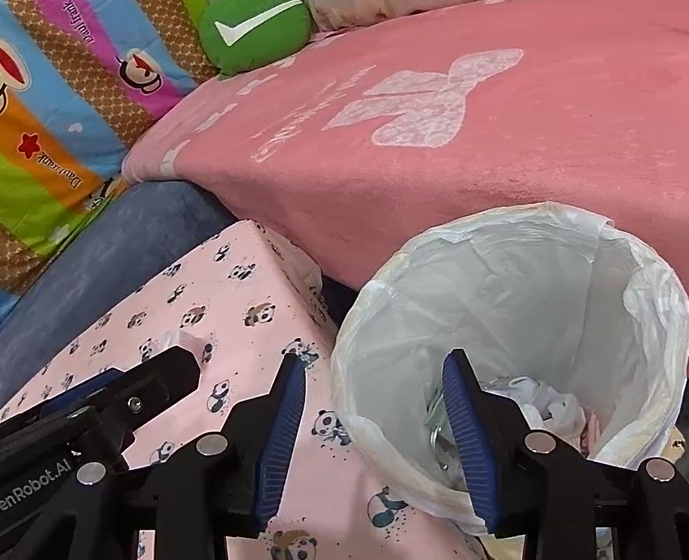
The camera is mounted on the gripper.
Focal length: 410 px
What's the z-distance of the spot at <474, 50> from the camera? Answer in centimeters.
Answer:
The camera is 54.3 centimeters from the spot at <474, 50>.
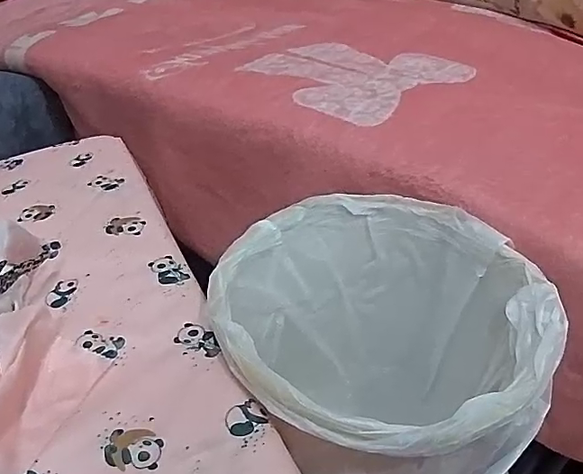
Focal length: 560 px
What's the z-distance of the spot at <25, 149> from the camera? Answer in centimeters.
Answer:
The camera is 86.0 centimeters from the spot at <25, 149>.
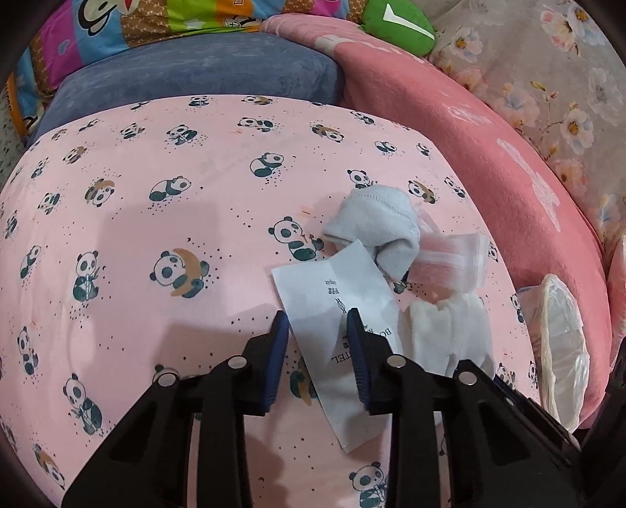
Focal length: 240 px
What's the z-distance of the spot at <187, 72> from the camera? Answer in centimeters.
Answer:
The camera is 28.0 centimeters from the spot at <187, 72>.
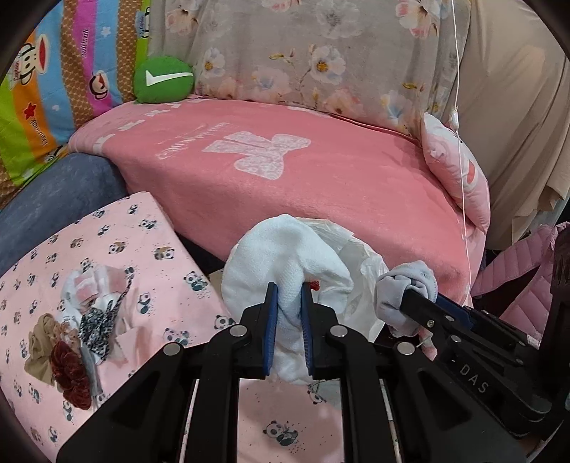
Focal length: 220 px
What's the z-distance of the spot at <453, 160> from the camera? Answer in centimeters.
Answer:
The camera is 47.2 centimeters from the spot at <453, 160>.
